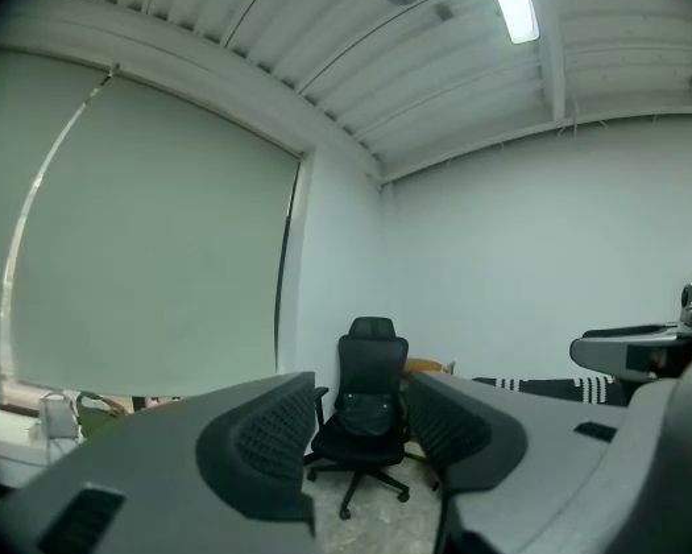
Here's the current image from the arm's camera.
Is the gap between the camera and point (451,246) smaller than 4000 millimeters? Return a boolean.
True
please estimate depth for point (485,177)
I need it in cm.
169 centimeters.
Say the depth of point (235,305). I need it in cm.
140 centimeters.
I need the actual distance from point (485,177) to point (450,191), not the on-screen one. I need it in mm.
424 millimeters.
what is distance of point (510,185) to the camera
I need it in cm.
151 centimeters.
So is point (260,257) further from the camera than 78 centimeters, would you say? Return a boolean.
True
